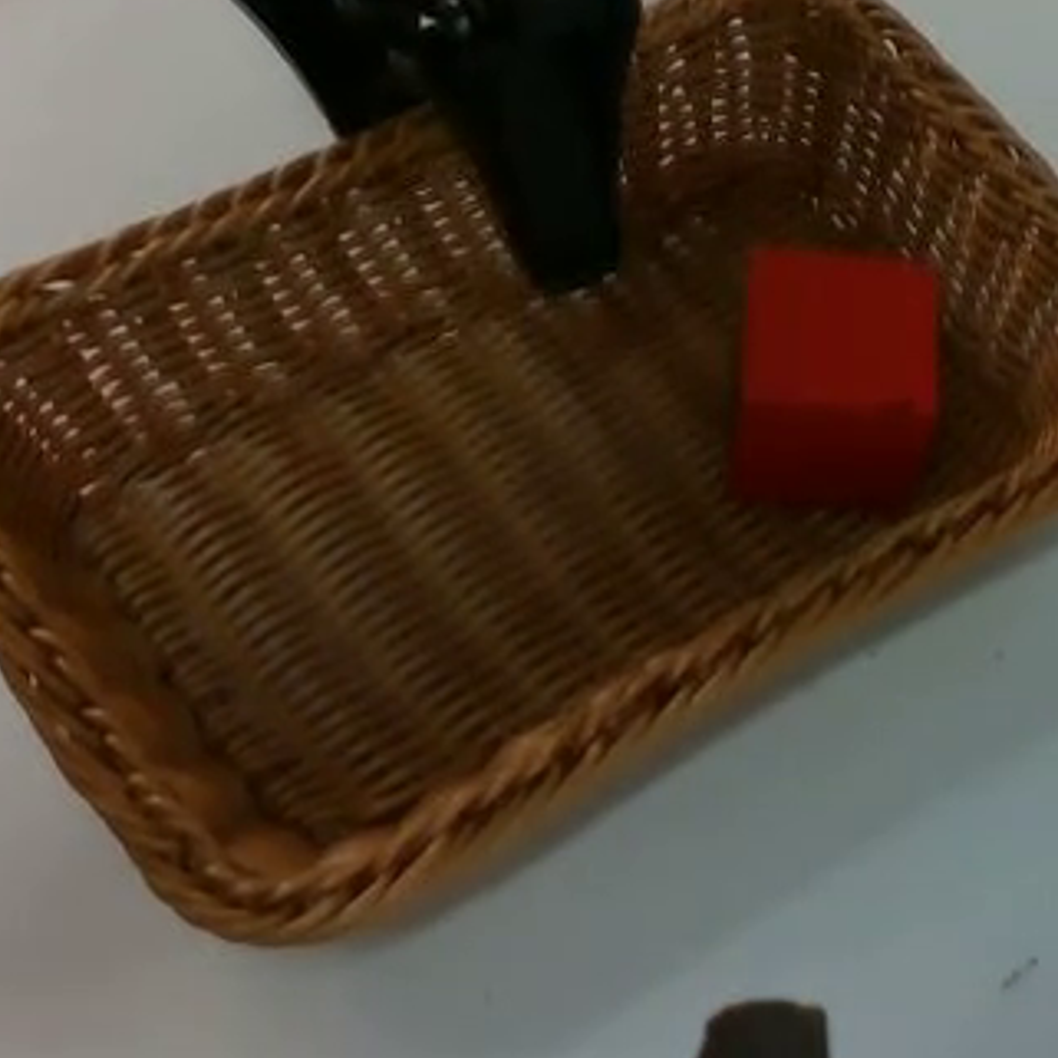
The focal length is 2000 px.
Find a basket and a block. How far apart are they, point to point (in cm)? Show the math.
Basket: at (344, 542), depth ≈ 52.7 cm
Block: at (842, 327), depth ≈ 50.9 cm
Offset across the image ≈ 14.1 cm
Depth offset = 52.7 - 50.9 = 1.8 cm
Straight-line distance = √(offset across the image² + depth offset²) = √(14.1² + 1.8²) = 14.2 cm
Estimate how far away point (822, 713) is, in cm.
52.8
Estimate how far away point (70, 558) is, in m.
0.511
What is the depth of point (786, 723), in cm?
52.6
